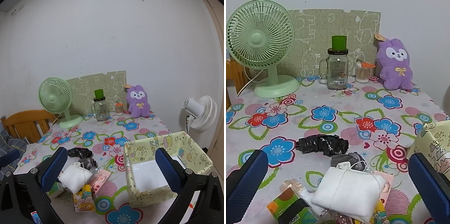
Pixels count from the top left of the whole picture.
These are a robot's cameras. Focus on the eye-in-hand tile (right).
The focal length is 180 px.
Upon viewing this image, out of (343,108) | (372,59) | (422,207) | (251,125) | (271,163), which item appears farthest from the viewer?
(372,59)

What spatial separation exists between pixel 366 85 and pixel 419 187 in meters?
0.586

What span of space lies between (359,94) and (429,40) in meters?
0.453

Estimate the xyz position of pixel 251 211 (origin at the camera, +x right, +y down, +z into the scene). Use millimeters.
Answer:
(-141, 166, 229)

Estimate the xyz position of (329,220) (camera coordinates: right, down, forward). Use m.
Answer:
(-0.013, 0.168, 0.231)

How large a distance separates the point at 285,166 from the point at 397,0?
2.352 ft

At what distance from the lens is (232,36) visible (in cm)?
40.8

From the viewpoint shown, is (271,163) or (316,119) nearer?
(271,163)

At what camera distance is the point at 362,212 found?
0.605 feet

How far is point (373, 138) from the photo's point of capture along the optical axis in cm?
40.1

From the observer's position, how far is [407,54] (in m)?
0.640

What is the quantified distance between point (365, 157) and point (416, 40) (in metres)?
0.611

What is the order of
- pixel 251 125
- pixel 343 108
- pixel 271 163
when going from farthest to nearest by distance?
pixel 343 108, pixel 251 125, pixel 271 163

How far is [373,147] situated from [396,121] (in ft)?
0.426

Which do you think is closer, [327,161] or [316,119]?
[327,161]

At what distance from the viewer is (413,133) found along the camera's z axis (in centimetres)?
41.4

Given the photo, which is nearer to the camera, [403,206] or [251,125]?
[403,206]

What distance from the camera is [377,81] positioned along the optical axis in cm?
69.8

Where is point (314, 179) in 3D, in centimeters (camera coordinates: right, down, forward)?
(-4.2, 12.3, 30.0)

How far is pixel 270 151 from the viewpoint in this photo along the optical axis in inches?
13.90

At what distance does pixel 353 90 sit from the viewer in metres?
0.618

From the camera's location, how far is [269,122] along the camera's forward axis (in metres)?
0.446

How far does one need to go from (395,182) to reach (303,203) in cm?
16.9
